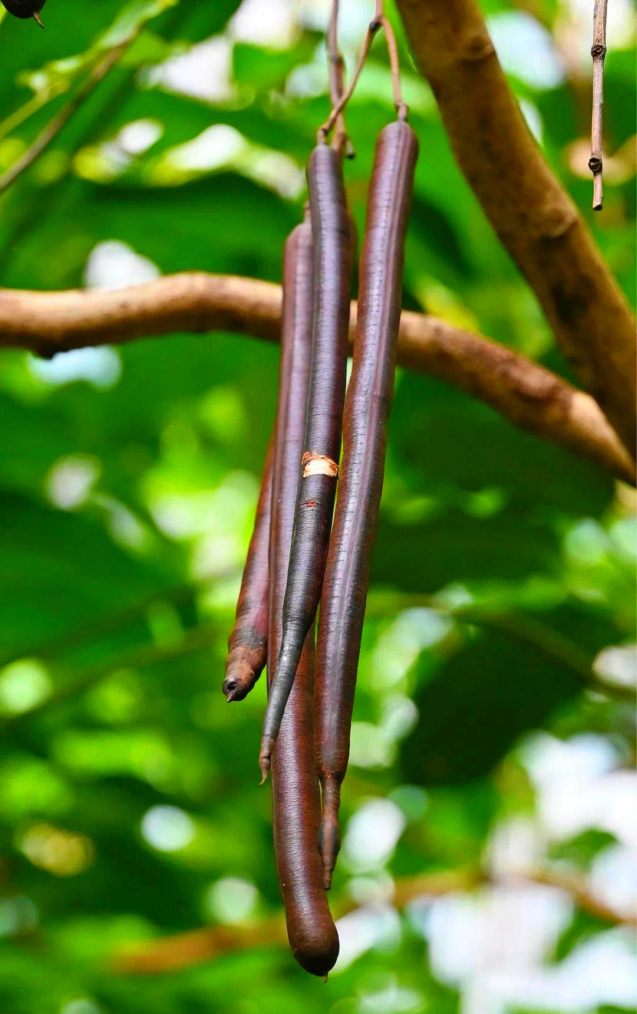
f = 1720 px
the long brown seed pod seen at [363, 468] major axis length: 38 centimeters
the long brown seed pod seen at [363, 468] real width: 2 centimeters
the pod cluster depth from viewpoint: 83 centimeters
